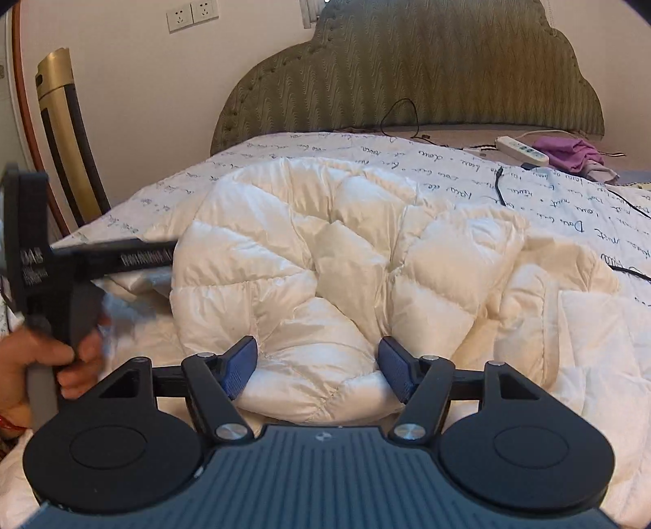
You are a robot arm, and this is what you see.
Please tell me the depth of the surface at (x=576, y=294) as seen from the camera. Estimated at 16.7 cm.
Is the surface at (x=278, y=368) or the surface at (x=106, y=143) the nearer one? Closer: the surface at (x=278, y=368)
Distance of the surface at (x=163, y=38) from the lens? Maybe 67.6 cm.
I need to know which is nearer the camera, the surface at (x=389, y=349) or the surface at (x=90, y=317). Going with the surface at (x=389, y=349).
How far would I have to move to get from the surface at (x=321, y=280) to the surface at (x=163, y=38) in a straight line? It comes to 108.4 cm.
